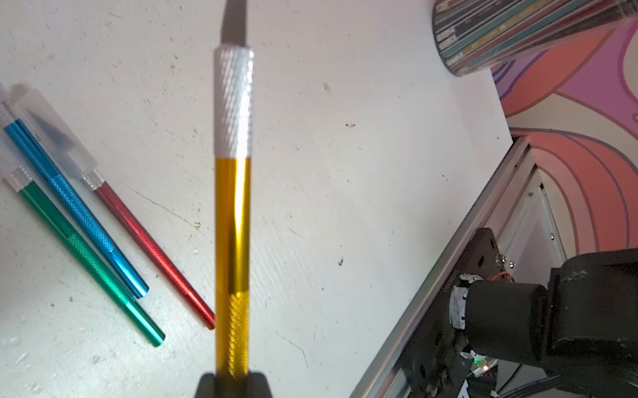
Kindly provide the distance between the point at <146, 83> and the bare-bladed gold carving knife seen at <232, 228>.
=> 14.3 centimeters
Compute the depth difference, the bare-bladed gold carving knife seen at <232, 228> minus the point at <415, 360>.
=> -25.6 centimeters
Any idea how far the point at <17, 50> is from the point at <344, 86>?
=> 22.9 centimeters
